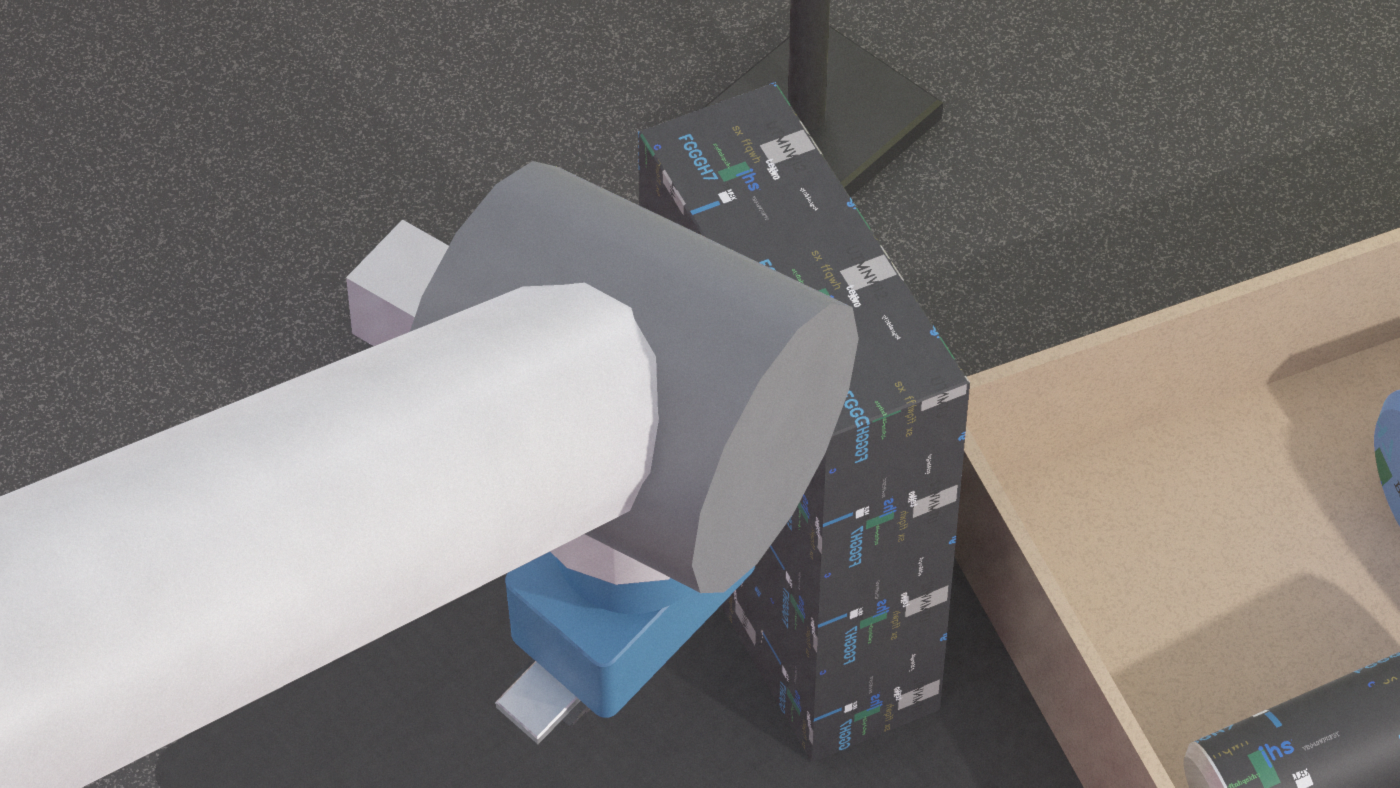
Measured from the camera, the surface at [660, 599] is 3.7 ft away.
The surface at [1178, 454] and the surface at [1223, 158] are 0.6 ft apart.
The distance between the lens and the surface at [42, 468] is 5.6 ft.
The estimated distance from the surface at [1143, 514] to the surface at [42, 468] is 1.5 ft.
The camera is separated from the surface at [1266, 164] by 6.0 ft.
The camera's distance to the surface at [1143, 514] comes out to 5.6 ft.
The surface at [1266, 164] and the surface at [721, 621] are 1.1 ft apart.
